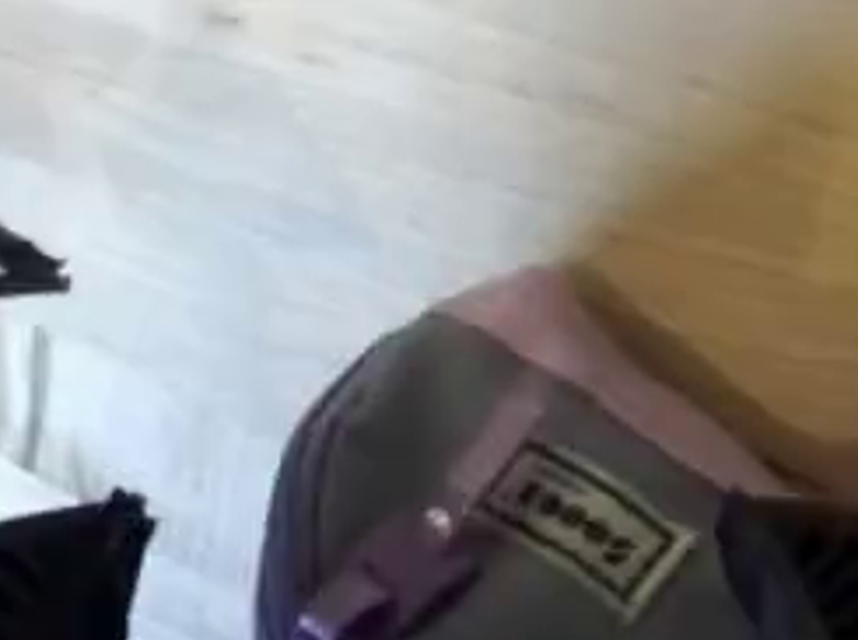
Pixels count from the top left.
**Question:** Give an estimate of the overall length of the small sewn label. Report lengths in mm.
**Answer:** 34 mm

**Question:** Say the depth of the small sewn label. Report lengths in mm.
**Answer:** 227 mm

